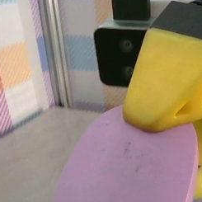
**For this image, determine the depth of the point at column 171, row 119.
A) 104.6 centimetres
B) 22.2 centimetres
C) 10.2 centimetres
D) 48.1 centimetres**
C

